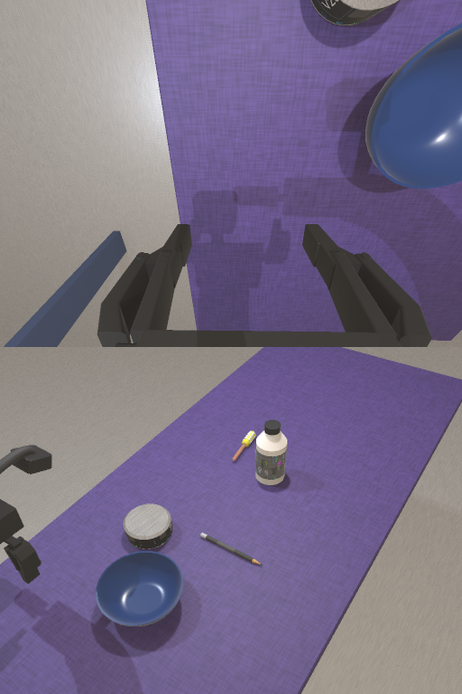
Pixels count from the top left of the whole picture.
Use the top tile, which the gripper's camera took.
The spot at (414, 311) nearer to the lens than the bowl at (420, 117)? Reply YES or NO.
YES.

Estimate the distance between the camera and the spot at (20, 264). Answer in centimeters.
Around 158.5 centimeters.

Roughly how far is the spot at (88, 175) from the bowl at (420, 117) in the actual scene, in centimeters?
Around 159.2 centimeters.

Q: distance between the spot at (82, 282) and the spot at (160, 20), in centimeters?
Around 150.4 centimeters.

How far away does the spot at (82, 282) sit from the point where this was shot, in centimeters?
Around 104.6 centimeters.

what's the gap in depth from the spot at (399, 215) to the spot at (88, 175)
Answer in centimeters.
Around 95.9 centimeters.

